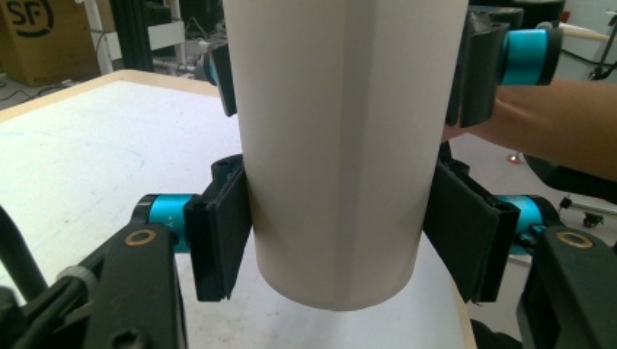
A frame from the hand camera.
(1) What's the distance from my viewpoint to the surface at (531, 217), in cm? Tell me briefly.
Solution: The camera sees the surface at (531, 217) at a depth of 7.7 cm.
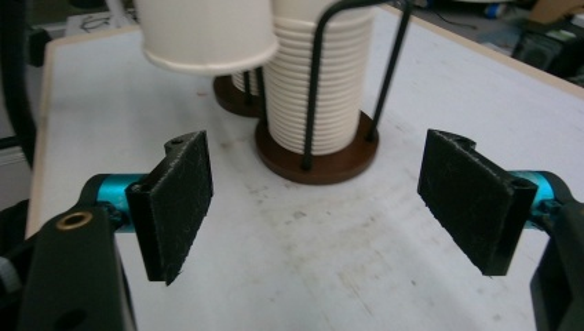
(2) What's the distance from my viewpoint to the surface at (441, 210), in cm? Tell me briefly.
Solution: The camera sees the surface at (441, 210) at a depth of 10.0 cm.
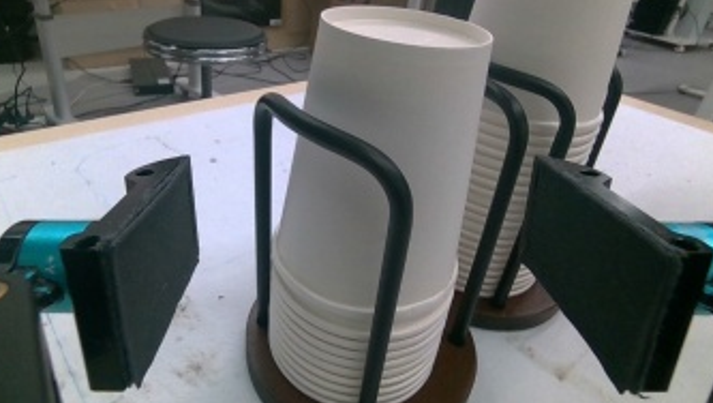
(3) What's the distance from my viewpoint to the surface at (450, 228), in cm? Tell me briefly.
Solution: The camera sees the surface at (450, 228) at a depth of 16.9 cm.
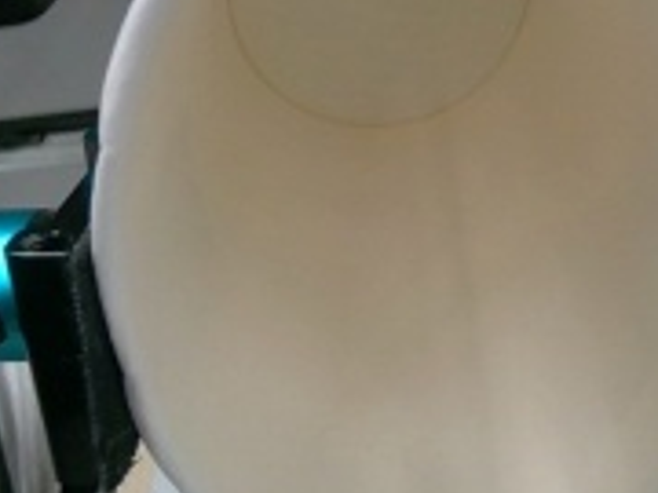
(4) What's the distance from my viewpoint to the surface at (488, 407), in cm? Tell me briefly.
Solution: The camera sees the surface at (488, 407) at a depth of 9.9 cm.
